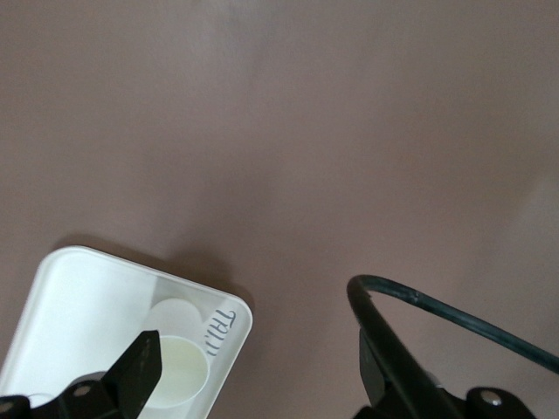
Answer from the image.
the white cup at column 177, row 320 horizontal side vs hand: left
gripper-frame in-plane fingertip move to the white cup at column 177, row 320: 9.3 cm to the left / 7.3 cm down
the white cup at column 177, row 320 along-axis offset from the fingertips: 17.3 cm
